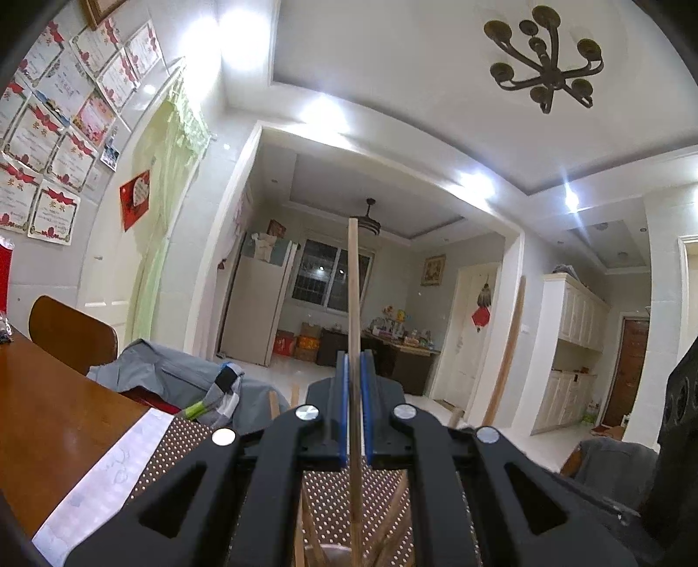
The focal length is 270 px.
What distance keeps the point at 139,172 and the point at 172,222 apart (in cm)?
91.6

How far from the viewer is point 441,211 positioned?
3.598m

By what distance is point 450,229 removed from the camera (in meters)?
3.837

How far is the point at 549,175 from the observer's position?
178.0 cm

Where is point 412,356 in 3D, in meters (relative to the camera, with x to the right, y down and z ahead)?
(0.904, 0.965, 3.814)

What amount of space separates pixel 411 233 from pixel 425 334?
186.4cm

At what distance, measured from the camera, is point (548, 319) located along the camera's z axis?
8.261 feet

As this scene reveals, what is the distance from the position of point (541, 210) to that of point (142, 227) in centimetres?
383.0

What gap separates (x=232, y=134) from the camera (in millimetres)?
2391

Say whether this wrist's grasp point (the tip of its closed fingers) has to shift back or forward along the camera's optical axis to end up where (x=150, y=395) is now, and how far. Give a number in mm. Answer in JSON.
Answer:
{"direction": "forward", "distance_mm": 335}

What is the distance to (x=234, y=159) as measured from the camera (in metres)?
2.404

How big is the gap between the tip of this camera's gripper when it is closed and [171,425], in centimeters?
46.9

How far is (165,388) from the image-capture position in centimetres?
50.2

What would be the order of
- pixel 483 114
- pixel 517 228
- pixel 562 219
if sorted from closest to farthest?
1. pixel 483 114
2. pixel 562 219
3. pixel 517 228

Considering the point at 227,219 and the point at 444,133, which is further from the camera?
the point at 227,219

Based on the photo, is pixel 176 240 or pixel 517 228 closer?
pixel 176 240

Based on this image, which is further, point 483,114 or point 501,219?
point 501,219

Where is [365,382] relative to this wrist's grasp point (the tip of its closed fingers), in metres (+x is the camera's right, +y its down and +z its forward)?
(0.006, 0.001, -0.029)

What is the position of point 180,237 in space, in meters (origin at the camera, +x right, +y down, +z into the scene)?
(-1.707, -0.543, 2.251)

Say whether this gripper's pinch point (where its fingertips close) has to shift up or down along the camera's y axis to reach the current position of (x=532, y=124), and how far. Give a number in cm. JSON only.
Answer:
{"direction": "up", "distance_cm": 129.9}

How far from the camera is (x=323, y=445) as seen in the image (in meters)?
0.072

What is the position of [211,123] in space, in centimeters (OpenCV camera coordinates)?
(-145.6, -175.9, 211.4)

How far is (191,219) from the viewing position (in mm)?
2288

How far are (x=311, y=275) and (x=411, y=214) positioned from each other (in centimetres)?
211.3

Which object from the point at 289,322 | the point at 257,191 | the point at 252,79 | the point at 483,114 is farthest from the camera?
the point at 289,322

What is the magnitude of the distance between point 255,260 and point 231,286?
0.549 m

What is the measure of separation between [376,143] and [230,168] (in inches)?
60.33
